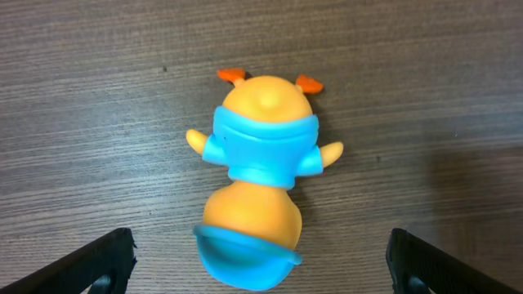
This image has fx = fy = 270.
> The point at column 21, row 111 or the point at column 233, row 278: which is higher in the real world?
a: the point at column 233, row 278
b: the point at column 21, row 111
a: the point at column 233, row 278
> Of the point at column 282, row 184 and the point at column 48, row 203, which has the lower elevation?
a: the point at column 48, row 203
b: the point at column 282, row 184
a: the point at column 48, row 203
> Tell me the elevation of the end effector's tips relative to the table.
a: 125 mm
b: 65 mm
b: 65 mm
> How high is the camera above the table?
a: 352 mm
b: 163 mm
b: 163 mm
